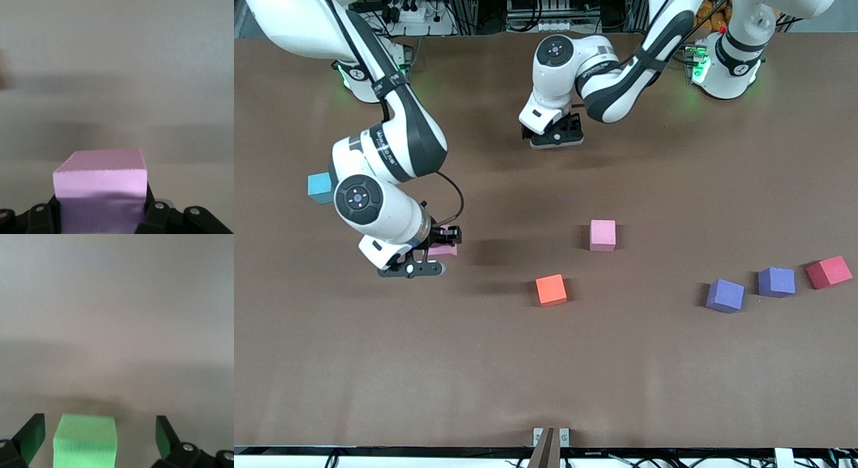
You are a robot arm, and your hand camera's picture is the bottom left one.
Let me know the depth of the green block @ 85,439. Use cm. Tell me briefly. The depth of the green block @ 85,439 is 15.3 cm.
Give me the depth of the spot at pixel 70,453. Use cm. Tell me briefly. The distance from the camera to the spot at pixel 70,453 is 15.1 cm.
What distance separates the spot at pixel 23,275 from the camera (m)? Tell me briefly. The spot at pixel 23,275 appears at a camera distance of 0.193 m.
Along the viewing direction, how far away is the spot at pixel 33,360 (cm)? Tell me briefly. The spot at pixel 33,360 has a depth from the camera of 21.0 cm.
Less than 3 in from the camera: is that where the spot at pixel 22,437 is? no
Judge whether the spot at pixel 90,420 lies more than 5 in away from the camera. yes
